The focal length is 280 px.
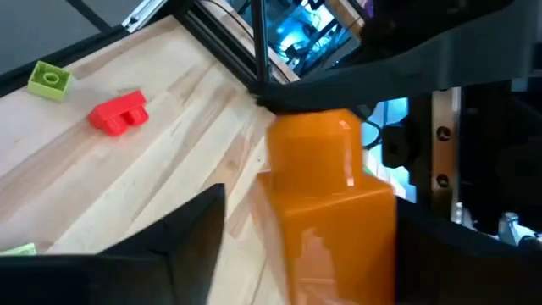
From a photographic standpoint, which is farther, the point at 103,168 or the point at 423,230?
the point at 103,168

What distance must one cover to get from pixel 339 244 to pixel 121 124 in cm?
34.1

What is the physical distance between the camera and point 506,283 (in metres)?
0.05

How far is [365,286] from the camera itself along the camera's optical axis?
0.08m

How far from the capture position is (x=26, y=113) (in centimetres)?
29.6

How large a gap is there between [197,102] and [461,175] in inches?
16.27

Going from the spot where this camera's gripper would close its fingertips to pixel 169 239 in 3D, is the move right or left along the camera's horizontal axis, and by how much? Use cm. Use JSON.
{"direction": "left", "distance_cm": 3.4}

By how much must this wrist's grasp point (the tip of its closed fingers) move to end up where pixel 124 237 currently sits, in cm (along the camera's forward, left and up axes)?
(19.7, 17.2, -7.8)

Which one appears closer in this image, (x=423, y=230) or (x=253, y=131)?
(x=423, y=230)

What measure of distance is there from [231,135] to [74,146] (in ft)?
0.75

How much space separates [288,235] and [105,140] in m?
0.34

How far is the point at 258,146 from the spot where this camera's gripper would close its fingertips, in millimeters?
402

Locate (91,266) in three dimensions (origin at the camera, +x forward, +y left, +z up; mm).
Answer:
(37, 24, -15)

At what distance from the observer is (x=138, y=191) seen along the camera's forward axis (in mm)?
337

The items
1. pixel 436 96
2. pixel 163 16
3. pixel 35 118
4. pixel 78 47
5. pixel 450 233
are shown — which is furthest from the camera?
pixel 163 16

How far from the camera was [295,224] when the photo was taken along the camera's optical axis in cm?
6.7

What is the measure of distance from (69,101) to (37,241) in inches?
6.48

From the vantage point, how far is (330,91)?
0.07 metres

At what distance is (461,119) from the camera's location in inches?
4.15

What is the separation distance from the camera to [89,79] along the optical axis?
1.175 ft

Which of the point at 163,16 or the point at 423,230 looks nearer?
the point at 423,230

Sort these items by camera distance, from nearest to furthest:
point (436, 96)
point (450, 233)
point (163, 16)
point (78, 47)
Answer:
point (450, 233) < point (436, 96) < point (78, 47) < point (163, 16)

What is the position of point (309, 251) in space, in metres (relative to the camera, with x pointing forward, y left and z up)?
(0.069, -0.010, -0.025)

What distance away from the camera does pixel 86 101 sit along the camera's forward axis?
34.4 centimetres

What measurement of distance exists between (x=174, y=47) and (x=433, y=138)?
47.4 centimetres

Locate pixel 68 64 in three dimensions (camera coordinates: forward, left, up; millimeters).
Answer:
(347, 256, 110)

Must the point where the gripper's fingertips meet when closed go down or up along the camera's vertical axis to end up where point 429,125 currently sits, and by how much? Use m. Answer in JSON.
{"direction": "up", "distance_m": 0.029}
